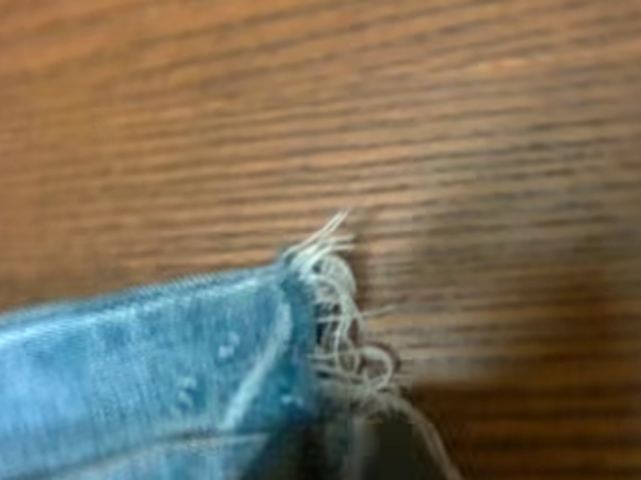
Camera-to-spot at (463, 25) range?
120 millimeters
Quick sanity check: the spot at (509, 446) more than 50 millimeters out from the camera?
yes
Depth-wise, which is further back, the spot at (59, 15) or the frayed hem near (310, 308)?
the spot at (59, 15)
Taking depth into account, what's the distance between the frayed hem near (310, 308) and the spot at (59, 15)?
86 millimeters
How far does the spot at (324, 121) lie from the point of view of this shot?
125 millimeters
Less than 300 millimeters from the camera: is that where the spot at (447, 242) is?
yes
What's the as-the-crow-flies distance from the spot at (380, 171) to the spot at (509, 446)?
53 millimeters
